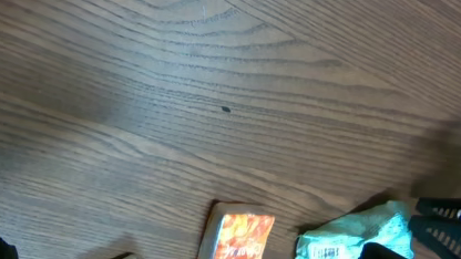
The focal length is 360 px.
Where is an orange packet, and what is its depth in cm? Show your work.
Pixel: (238, 228)
Edges: (203, 240), (260, 256)
Size in the image = √((260 − 203)² + (256 − 240)²) = 59 px
True size ≈ 5.4 cm
Depth = focal length × true size / size in the image = 360 × 5.4 / 59 = 32.9 cm
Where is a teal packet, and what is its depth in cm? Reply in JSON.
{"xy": [329, 246], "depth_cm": 34.1}
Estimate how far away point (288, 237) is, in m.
0.354
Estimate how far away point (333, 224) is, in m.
0.361
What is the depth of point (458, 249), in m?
0.335
